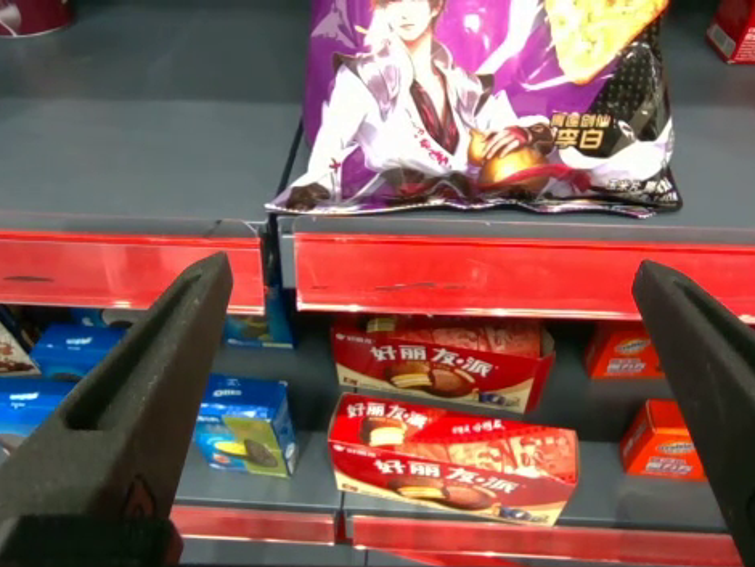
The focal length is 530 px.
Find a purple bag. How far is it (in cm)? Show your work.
Pixel: (485, 101)
Edge pixels: (306, 108), (667, 108)
Apparent size = 667 - 306 = 361 px
Real size: about 15.4 cm
Distance from the camera = focal length * real size / apparent size = 530 * 15.4 / 361 = 22.6 cm
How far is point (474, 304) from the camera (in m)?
0.254
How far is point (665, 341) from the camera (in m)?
0.108
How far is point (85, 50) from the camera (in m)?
0.383
